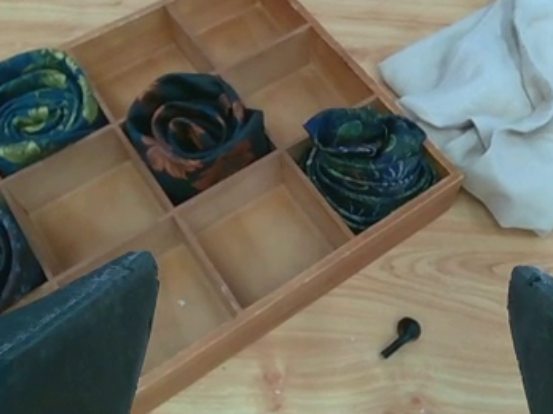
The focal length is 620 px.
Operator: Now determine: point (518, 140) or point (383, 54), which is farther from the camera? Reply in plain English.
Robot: In terms of distance to the camera, between point (518, 140) and point (383, 54) the larger belongs to point (383, 54).
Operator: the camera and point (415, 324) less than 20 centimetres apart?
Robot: nope
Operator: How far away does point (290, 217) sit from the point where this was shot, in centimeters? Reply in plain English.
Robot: Point (290, 217) is at a depth of 45.2 centimetres.
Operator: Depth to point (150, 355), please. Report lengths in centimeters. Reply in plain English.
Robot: From where the picture was taken, point (150, 355) is about 40.9 centimetres away.
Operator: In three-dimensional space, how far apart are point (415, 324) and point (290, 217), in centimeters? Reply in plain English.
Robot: A straight line from point (415, 324) to point (290, 217) would be 11.6 centimetres long.
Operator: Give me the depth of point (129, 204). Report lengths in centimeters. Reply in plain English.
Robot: Point (129, 204) lies at roughly 46.3 centimetres from the camera.
